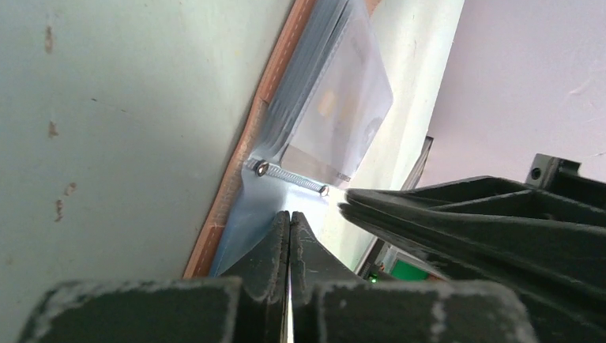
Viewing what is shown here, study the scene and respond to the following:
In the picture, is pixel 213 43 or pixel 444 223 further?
pixel 444 223

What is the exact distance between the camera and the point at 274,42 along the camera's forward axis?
10.8 cm

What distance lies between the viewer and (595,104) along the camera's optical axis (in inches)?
18.36

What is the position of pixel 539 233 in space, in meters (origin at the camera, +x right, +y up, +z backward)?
(0.080, -0.021, -0.116)

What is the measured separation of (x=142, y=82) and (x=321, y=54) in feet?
0.18

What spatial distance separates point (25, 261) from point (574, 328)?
5.87 inches

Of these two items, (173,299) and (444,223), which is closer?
(173,299)

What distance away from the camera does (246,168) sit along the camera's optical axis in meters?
0.11

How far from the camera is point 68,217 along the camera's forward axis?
66 mm

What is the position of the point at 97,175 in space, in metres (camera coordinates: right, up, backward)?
(-0.043, -0.001, -0.069)

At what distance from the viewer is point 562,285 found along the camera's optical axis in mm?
111

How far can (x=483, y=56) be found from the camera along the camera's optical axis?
0.51 meters

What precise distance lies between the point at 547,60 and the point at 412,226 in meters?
0.47

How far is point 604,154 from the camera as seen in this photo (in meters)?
0.49

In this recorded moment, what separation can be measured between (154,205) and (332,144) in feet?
0.25

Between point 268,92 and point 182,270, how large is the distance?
2.48 inches

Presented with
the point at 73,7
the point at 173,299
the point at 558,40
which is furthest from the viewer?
the point at 558,40

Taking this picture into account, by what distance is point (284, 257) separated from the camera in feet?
0.32

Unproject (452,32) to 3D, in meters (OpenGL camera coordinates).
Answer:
(0.180, 0.168, -0.416)

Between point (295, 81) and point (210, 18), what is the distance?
0.04 m

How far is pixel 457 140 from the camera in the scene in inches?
23.51

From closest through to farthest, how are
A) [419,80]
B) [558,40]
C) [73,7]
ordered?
[73,7], [419,80], [558,40]

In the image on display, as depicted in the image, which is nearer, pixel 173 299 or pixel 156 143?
pixel 173 299
